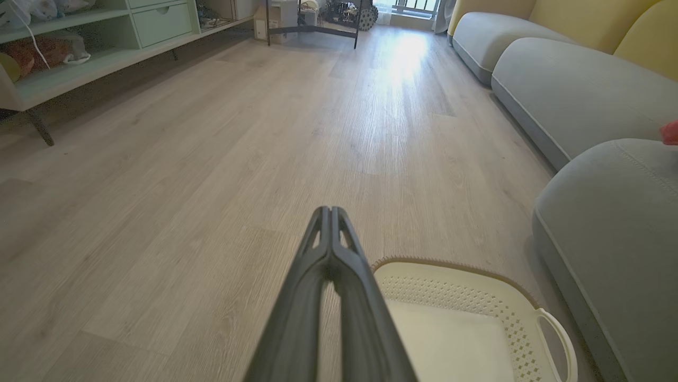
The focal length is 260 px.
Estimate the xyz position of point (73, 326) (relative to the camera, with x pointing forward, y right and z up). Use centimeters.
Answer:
(46.1, -49.8, -27.2)

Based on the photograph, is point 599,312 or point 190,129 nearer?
point 599,312

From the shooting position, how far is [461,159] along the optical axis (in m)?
1.017

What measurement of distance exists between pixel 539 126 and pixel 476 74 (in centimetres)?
91.0

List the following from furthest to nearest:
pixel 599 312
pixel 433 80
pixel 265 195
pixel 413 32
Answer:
1. pixel 413 32
2. pixel 433 80
3. pixel 265 195
4. pixel 599 312

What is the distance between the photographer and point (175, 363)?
437 millimetres

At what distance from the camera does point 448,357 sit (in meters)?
0.439

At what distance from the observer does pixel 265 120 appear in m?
1.117

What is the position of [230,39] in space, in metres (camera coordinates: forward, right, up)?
(2.115, -0.876, 1.186)

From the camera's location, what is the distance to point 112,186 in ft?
2.451

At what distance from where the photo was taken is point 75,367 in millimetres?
414

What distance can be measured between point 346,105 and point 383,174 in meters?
0.564

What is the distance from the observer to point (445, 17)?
121.81 inches

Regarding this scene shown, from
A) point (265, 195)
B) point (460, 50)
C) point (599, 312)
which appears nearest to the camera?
point (599, 312)

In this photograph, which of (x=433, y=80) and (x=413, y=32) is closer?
(x=433, y=80)

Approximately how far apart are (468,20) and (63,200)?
2823mm

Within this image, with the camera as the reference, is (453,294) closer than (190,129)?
Yes

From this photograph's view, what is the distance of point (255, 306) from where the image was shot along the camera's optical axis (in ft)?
1.714

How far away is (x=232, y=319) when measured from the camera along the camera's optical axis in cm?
50.0

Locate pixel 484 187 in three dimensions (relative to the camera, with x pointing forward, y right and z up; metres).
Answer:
(0.893, 0.516, -0.014)

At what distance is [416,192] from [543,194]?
331mm

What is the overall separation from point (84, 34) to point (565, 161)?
80.45 inches

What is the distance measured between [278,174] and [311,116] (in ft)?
1.454
